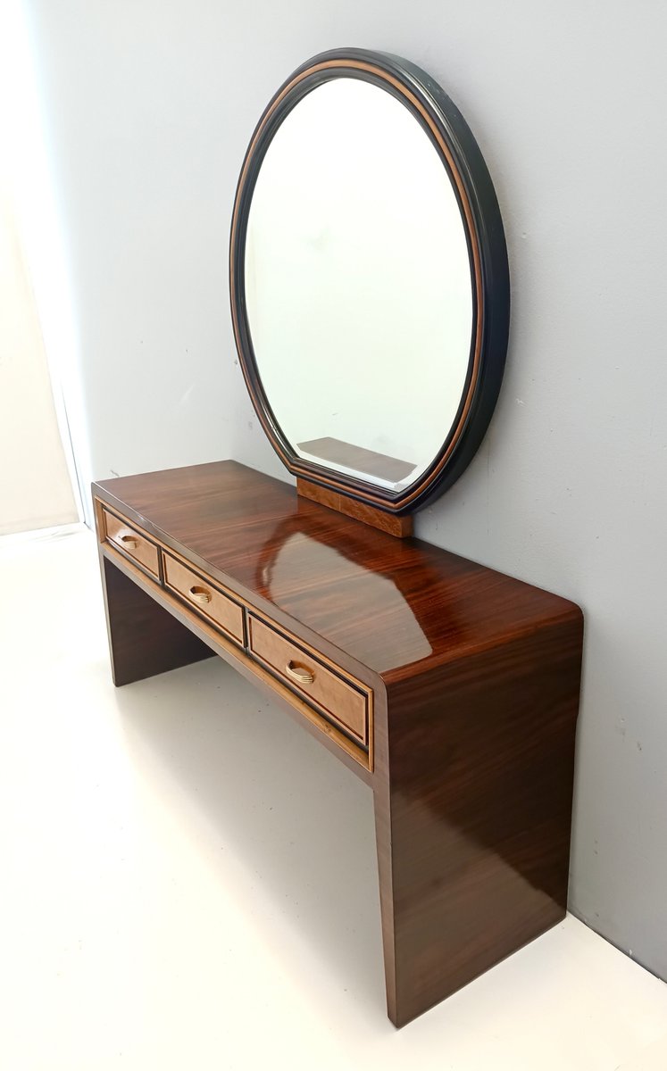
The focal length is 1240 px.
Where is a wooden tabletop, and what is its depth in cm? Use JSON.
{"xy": [334, 568], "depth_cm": 243.4}
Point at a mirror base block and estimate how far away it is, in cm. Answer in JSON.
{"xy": [356, 509], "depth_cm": 271.8}
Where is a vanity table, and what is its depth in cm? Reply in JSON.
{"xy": [355, 567], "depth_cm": 243.6}
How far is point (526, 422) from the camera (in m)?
2.272
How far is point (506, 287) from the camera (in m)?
2.227
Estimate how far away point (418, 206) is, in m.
2.359
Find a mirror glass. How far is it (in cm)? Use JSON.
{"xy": [361, 286], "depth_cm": 258.8}
